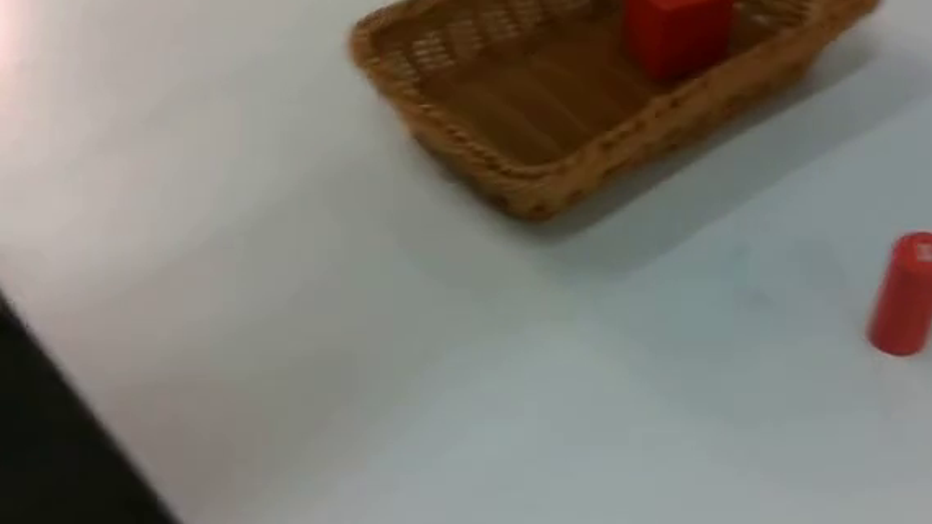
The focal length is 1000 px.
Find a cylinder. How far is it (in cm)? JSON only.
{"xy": [913, 292], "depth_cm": 46.2}
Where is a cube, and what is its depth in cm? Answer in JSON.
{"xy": [675, 18], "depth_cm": 60.3}
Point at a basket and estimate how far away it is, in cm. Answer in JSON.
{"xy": [493, 167], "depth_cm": 52.4}
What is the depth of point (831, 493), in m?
0.447
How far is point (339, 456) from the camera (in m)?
0.474
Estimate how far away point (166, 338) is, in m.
0.531
